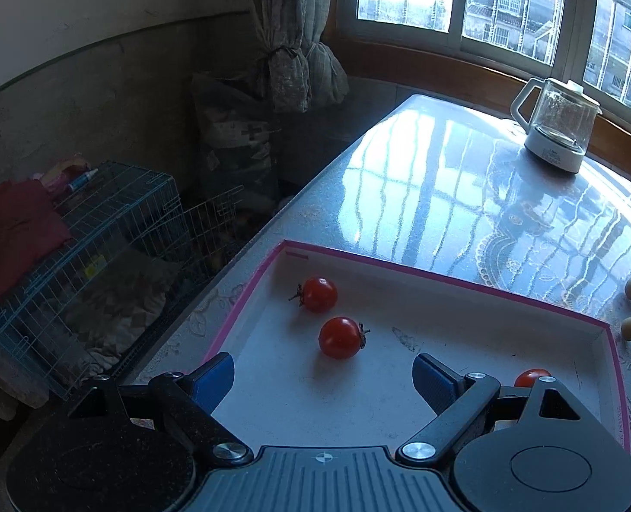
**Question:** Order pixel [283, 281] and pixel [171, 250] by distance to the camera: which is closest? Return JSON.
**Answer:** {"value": "pixel [283, 281]"}

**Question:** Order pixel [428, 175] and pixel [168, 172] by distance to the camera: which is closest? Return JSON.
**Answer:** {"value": "pixel [428, 175]"}

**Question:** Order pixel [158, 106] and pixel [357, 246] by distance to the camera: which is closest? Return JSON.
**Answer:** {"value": "pixel [357, 246]"}

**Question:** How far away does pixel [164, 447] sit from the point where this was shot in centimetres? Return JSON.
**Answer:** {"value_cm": 5.5}

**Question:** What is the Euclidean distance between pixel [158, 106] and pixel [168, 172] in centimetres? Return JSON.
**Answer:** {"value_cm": 34.2}

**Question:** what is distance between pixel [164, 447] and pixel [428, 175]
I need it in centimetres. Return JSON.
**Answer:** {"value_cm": 41.9}

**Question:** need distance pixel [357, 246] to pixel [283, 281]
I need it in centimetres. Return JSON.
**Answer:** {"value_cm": 8.3}

